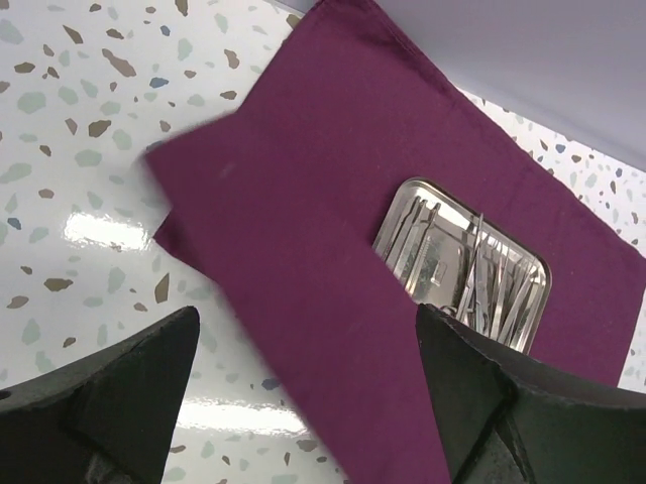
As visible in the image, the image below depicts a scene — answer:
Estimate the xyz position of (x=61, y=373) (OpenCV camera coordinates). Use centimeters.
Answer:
(-5.9, 2.8, 8.5)

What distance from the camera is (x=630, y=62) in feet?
1.311

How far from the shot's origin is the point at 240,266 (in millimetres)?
364

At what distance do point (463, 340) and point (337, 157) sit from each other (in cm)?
32.5

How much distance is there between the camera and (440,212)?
0.446 meters

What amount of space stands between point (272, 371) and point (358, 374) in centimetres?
9.0

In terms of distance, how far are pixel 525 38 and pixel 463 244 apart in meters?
0.223

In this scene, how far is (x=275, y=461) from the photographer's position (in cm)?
36.7

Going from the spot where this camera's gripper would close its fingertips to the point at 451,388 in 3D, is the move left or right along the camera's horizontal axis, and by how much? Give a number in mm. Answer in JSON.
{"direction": "right", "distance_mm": 42}

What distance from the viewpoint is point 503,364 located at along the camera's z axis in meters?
0.088

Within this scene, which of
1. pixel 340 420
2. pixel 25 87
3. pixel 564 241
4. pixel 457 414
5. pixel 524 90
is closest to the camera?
pixel 457 414

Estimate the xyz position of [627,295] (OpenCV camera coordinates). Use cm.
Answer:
(42.8, 7.3, 55.8)

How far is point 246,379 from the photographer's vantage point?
361mm

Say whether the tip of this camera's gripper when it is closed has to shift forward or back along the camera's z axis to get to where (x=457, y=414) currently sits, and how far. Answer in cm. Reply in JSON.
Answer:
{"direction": "back", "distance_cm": 4.4}

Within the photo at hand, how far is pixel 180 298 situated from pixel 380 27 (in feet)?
1.127

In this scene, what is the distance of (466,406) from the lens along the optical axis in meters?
0.098

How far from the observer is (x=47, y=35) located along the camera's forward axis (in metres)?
0.318

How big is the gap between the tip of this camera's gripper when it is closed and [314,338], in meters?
0.247

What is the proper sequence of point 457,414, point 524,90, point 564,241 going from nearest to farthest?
point 457,414
point 524,90
point 564,241

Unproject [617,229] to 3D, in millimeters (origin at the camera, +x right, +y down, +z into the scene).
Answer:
(415, -23, 561)

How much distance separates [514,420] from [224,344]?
1.034ft

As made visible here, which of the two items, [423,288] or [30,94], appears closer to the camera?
[30,94]

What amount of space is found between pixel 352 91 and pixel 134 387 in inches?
15.11

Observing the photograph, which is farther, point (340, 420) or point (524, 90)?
point (524, 90)

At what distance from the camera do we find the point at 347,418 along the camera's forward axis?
1.292ft

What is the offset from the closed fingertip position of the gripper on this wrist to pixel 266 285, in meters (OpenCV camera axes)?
(-0.051, 0.014, 0.224)
